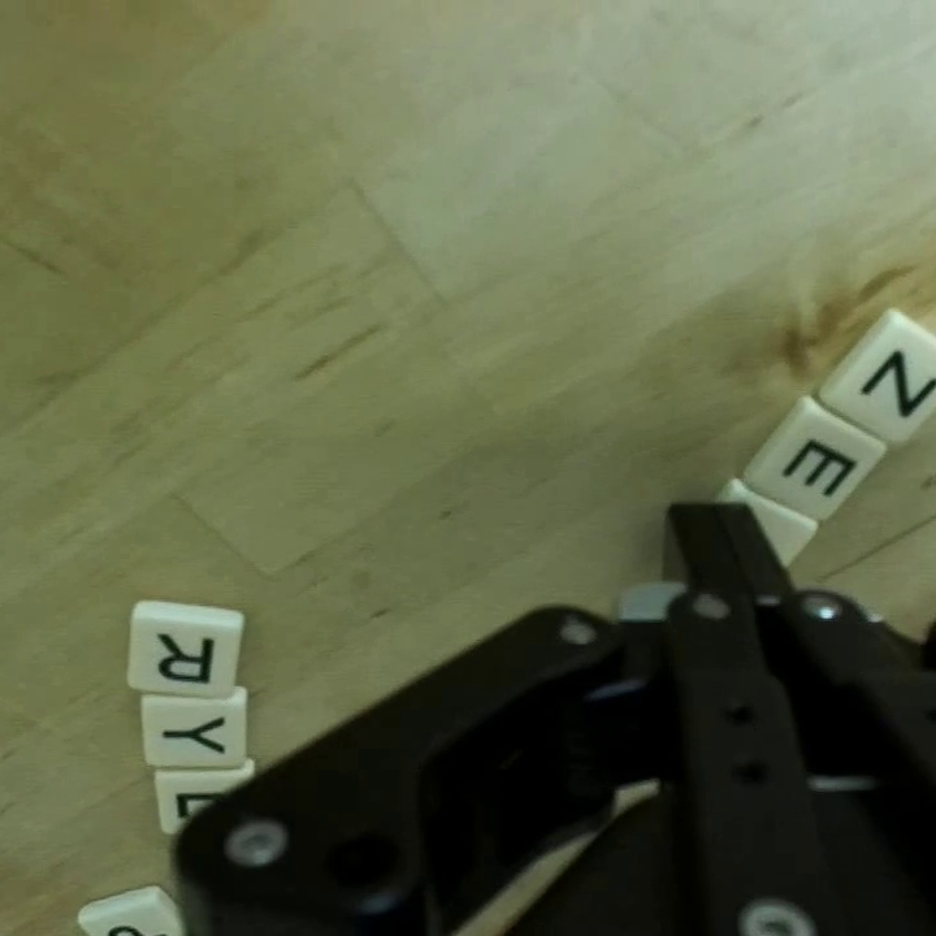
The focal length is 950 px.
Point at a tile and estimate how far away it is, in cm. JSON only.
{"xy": [904, 368], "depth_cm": 15.8}
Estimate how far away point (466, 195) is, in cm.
13.7
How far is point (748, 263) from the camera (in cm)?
14.8
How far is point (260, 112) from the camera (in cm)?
12.7
